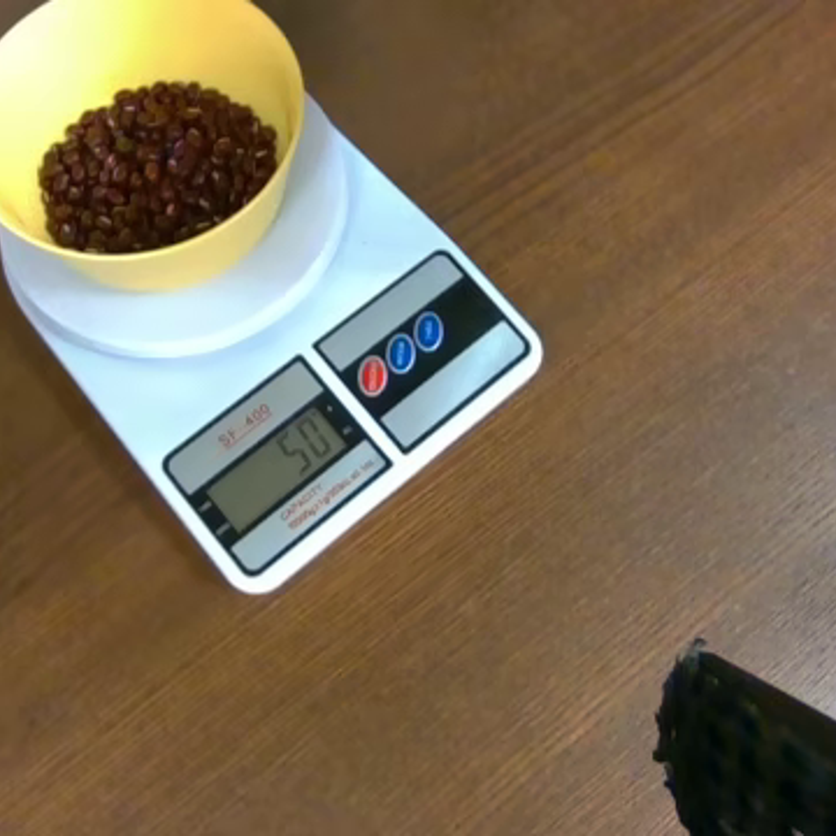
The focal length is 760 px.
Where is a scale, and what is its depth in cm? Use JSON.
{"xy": [284, 384], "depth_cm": 29.1}
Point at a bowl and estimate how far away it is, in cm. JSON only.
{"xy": [94, 47], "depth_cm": 29.0}
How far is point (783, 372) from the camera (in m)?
0.307
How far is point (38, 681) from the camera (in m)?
0.280
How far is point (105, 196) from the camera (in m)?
0.288
